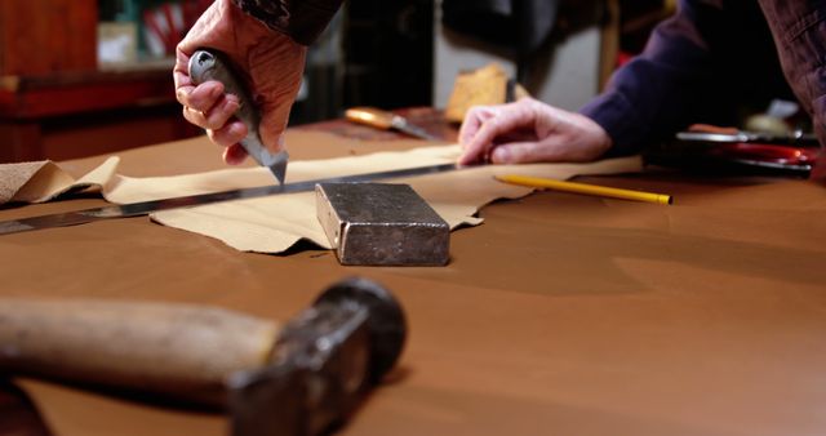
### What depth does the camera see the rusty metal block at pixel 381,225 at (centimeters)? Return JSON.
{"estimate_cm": 96}

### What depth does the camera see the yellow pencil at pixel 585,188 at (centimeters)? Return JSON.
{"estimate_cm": 120}

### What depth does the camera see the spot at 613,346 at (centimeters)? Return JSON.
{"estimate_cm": 85}

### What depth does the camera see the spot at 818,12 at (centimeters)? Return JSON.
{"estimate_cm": 113}

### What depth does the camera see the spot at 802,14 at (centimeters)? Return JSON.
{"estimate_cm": 114}

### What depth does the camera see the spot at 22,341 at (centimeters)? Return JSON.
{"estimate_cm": 78}

